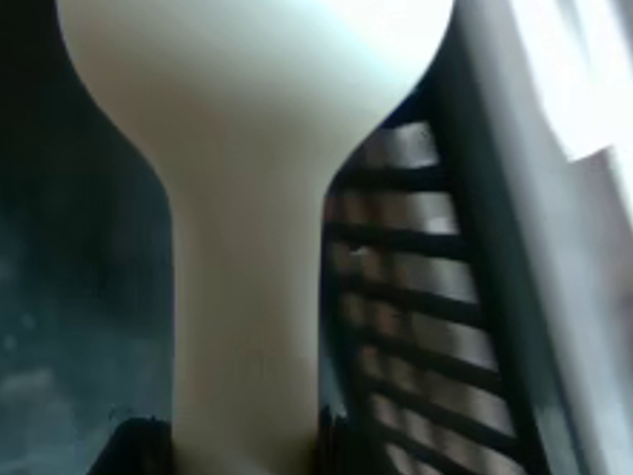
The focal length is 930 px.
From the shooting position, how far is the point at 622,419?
15.9 centimetres

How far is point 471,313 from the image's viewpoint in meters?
0.167

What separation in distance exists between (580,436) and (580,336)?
16 mm

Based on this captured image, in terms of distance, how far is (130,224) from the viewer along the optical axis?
0.205 metres

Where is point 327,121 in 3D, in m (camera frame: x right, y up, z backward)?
(0.001, 0.010, -0.080)

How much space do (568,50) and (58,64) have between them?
13.1 centimetres

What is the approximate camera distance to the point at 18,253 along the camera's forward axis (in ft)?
0.645

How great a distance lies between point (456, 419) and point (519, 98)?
0.217ft

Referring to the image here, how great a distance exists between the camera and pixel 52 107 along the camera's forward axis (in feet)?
0.641

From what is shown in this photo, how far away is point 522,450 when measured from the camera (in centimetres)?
16.5

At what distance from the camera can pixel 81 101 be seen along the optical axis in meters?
0.198

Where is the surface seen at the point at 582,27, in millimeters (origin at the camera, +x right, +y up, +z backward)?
(69, 55, -245)

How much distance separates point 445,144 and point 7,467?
4.70 inches

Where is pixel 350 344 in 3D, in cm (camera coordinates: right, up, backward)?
(0.7, -2.4, -22.2)

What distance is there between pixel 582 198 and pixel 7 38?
15.1 cm

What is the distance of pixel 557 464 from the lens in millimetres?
159

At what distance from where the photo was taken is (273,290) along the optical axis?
83 mm
